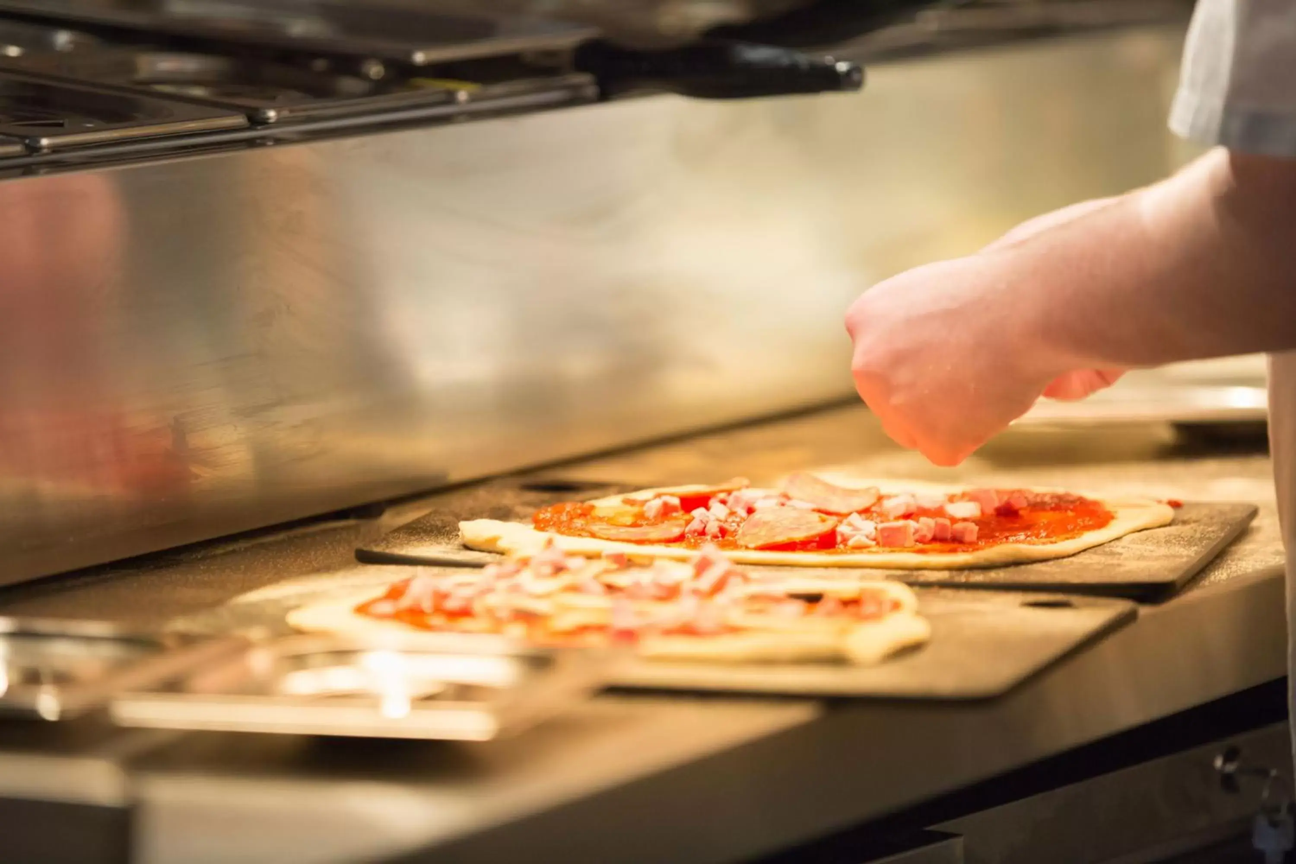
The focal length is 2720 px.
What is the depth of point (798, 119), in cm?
160.2
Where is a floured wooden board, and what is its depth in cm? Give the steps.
Pixel: (928, 671)
Edge pixels: (176, 619), (1129, 619)
Size in pixels = 1129 - 176 = 953 px
Real size ≈ 37.4 cm
Distance from the camera = focal length · real size / size in pixels = 2720 · 37.4 / 953 = 106.7 cm
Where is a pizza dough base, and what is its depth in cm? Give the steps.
Pixel: (874, 558)
Edge pixels: (464, 538), (1169, 522)
Size in pixels = √((1169 - 464)² + (538 - 522)²) = 705 px
Real size ≈ 32.1 cm
Distance from the camera = focal length · real size / size in pixels = 2720 · 32.1 / 705 = 123.8 cm
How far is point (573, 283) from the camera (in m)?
1.467
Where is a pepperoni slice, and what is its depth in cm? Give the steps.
Pixel: (830, 493)
Edge pixels: (783, 484), (875, 503)
Size in pixels = √((875 - 783)² + (503 - 484)²) = 94 px
Real size ≈ 4.5 cm
Distance from the camera = focal length · real size / size in pixels = 2720 · 4.5 / 94 = 130.2 cm
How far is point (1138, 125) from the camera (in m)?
1.866
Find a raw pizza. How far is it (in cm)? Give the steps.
Pixel: (832, 525)
Edge pixels: (459, 525), (1169, 519)
Size in pixels = √((1169 - 459)² + (525 - 519)²) = 710 px
Real size ≈ 33.0 cm
Distance from the camera = focal length · real size / size in pixels = 2720 · 33.0 / 710 = 126.4 cm
